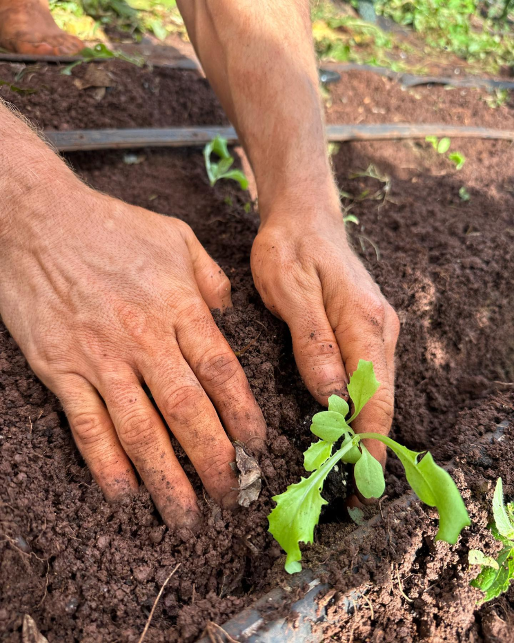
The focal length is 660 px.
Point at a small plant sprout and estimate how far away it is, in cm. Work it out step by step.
Pixel: (366, 473)
Edge pixels: (273, 496), (434, 461)
Apparent size = √((434 - 273)² + (496 - 461)²) = 165 px
True size ≈ 8.0 cm
Distance = focal length × true size / apparent size = 660 × 8.0 / 165 = 32.0 cm
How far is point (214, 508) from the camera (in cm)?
34.2
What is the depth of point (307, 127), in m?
0.456
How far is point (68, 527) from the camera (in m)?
0.330
